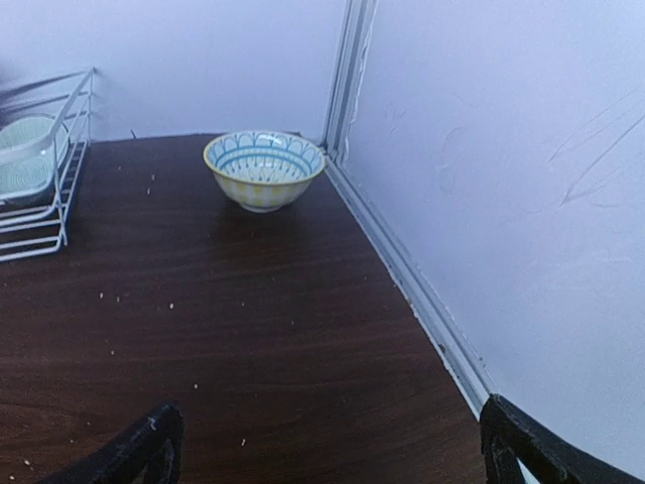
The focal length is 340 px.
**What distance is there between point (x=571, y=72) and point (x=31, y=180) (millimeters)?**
Around 485 mm

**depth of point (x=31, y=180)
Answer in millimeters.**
Around 251 mm

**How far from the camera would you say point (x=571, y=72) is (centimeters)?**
Around 18.5 cm

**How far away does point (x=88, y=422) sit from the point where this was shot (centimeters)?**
Around 15.2 cm

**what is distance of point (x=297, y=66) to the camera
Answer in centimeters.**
Around 47.6 cm

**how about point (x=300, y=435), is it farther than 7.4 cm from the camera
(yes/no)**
Yes

